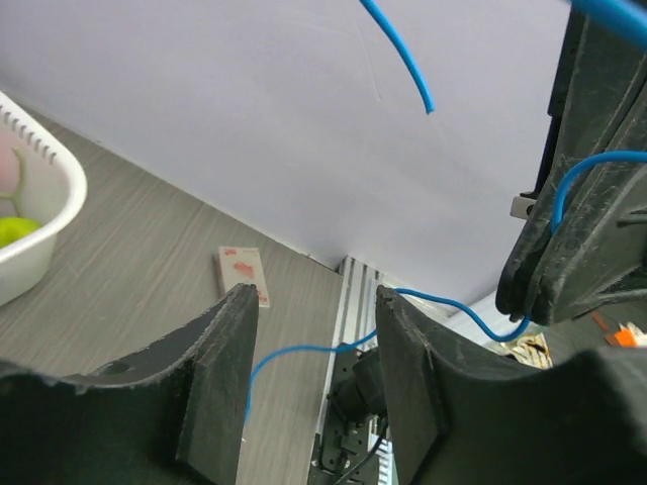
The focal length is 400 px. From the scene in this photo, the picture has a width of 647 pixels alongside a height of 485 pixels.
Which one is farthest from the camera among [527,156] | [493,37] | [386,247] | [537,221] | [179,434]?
[386,247]

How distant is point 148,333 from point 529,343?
0.847m

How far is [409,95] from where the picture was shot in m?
0.588

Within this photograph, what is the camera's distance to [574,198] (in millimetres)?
100

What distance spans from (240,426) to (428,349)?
6.3cm

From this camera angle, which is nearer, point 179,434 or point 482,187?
point 179,434

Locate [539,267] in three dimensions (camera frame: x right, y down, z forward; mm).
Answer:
(51, 5, 93)

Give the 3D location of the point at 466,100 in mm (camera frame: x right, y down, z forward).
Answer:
(209, -212, 581)

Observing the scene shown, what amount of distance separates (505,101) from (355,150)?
0.235 m

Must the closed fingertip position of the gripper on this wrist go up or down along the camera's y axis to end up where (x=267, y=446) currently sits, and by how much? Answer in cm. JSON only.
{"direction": "down", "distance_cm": 23.8}

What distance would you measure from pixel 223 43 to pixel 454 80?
0.340 m

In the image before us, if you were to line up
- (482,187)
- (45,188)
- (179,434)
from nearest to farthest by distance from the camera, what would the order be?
(179,434), (45,188), (482,187)

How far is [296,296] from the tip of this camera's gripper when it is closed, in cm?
54.2

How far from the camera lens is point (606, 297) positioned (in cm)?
11.0

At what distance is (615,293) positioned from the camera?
11.2cm

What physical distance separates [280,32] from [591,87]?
1.729 ft

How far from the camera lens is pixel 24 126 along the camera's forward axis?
43.8 cm

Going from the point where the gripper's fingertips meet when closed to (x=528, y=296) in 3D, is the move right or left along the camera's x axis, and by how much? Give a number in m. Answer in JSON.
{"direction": "right", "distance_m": 0.052}

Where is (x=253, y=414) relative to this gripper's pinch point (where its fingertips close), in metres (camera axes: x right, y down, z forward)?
(-0.090, 0.204, 0.367)

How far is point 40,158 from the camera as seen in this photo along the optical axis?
441 millimetres

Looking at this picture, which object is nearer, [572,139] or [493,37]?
[572,139]

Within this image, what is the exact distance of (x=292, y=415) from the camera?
545 millimetres

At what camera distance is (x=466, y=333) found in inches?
29.82

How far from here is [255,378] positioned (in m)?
0.551

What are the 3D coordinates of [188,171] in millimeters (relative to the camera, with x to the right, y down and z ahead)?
(-252, -136, 735)

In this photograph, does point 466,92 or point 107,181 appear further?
point 107,181

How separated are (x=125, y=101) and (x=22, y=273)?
37.0cm
